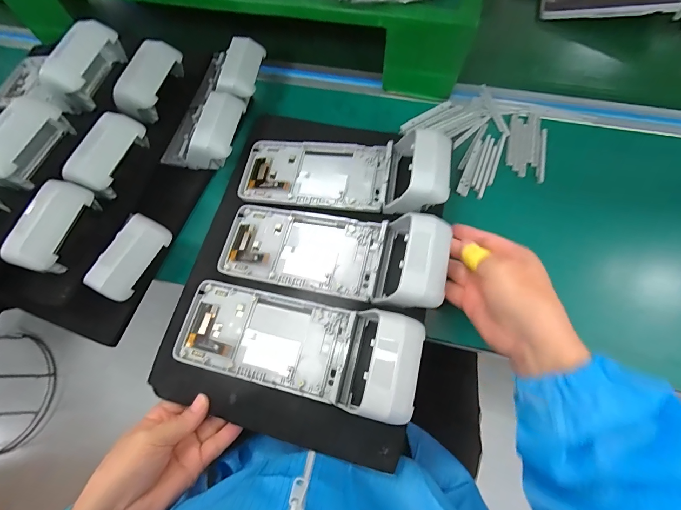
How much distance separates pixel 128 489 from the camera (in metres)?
0.252

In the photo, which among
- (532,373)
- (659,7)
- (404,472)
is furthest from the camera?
(659,7)

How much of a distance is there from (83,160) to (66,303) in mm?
133

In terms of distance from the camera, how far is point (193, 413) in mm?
302

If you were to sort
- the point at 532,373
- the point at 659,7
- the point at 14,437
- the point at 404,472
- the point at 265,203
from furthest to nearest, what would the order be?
the point at 14,437 → the point at 659,7 → the point at 265,203 → the point at 404,472 → the point at 532,373

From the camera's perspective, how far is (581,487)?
0.688 ft

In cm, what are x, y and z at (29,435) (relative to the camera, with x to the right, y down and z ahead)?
(-92.8, 53.8, 101.2)

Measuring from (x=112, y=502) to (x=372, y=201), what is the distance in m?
0.329

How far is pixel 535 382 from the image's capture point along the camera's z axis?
0.781ft

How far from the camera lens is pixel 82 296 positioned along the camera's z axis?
315 millimetres

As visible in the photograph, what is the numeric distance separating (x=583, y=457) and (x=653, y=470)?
33 mm

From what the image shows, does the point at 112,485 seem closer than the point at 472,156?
Yes

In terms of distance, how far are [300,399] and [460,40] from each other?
406 mm

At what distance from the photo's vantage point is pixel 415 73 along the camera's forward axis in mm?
415

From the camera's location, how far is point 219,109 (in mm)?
374

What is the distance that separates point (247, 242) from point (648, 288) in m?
1.053

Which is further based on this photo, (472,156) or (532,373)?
(472,156)

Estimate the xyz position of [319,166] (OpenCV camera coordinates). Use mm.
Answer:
(-25, -102, 389)

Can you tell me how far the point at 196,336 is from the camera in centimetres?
32.8

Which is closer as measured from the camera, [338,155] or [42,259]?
[42,259]

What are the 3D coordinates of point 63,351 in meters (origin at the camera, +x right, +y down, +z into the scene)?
(-0.884, 0.310, 1.083)

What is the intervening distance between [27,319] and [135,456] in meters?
1.182

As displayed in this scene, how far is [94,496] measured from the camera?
0.809ft
